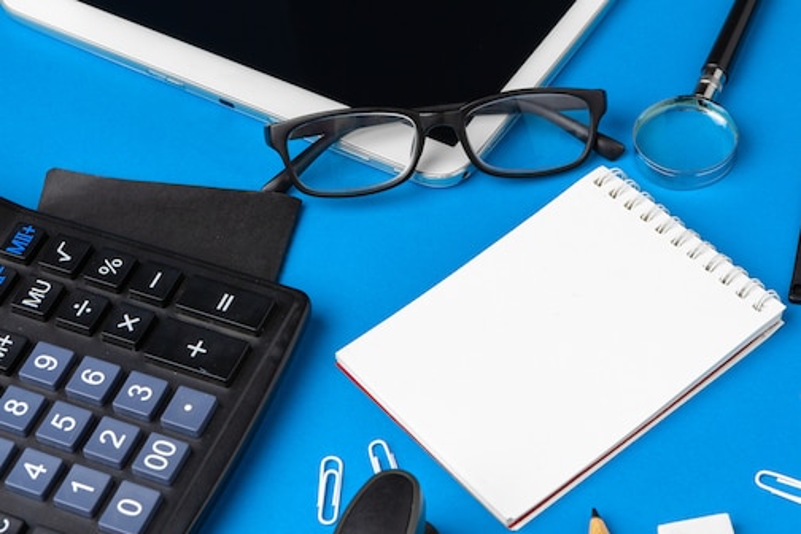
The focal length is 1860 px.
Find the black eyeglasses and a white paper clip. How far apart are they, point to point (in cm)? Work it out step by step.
Black eyeglasses: pixel (474, 126), depth ≈ 75.1 cm
White paper clip: pixel (793, 490), depth ≈ 66.6 cm
Difference across the image ≈ 18.1 cm
Depth difference = 75.1 - 66.6 = 8.5 cm
Distance = sqrt(difference across the image^2 + depth difference^2) = sqrt(18.1^2 + 8.5^2) = 20.0 cm
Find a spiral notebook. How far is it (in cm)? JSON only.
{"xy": [560, 342], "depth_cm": 69.6}
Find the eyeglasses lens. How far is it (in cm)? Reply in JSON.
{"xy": [350, 150], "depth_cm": 75.9}
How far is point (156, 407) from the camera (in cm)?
67.5
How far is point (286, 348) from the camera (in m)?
0.69
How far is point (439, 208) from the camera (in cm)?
74.6
